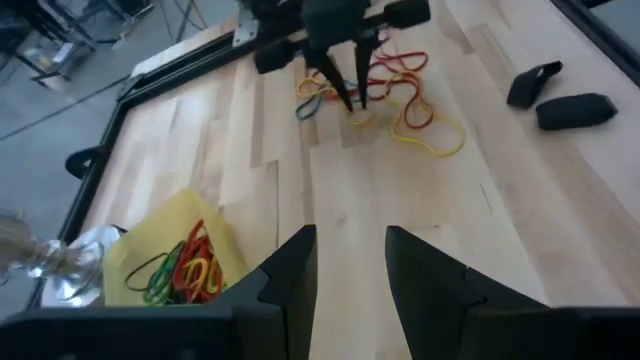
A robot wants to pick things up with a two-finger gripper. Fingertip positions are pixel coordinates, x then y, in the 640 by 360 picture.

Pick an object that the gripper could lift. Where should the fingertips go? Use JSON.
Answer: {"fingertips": [[509, 78], [553, 93]]}

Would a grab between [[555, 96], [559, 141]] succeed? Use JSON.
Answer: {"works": true}

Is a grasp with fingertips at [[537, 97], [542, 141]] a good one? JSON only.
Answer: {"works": false, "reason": "blocked"}

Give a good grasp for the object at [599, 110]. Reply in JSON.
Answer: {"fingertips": [[561, 93], [581, 141]]}

